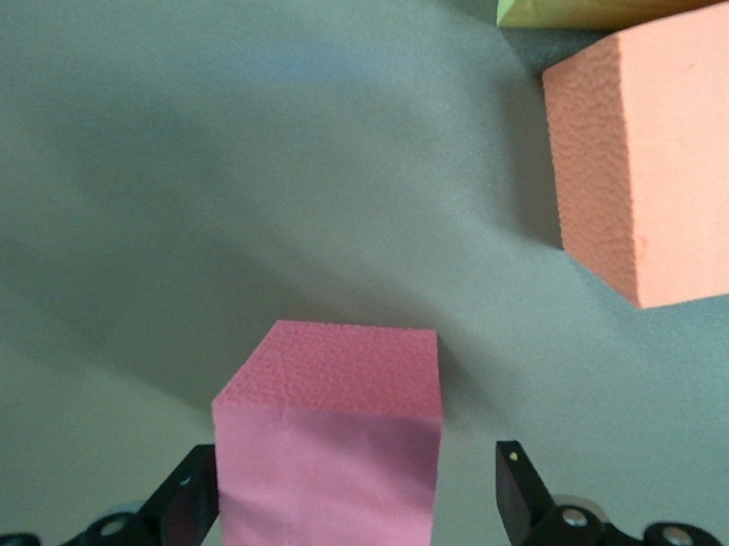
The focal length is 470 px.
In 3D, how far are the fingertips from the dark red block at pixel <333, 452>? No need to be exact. 5 cm.
